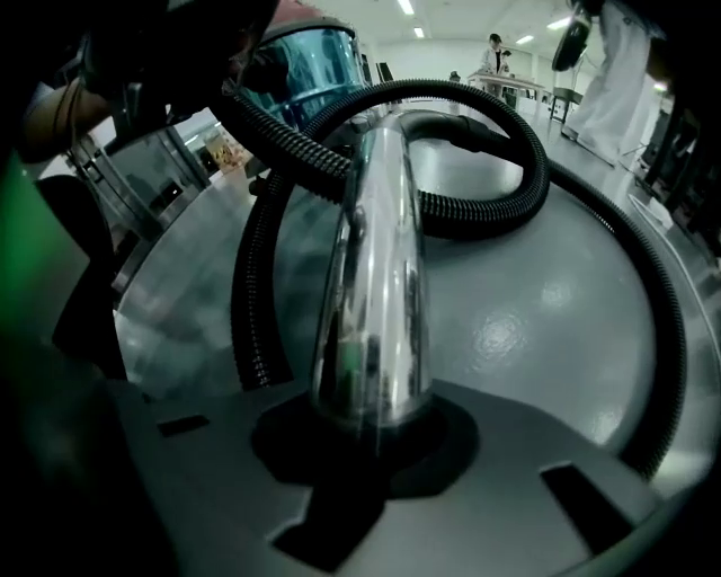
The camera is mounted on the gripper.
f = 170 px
1. For the spot at pixel (503, 348) and the spot at pixel (491, 272), which is farther from the camera?
A. the spot at pixel (491, 272) B. the spot at pixel (503, 348)
A.
2. Distance of the spot at pixel (459, 356) from the lens?
A. 9 cm B. 16 cm C. 5 cm D. 29 cm
B.
3. How far into the scene is the spot at pixel (468, 282), counting from the camera?
A. 20 cm B. 11 cm
A.
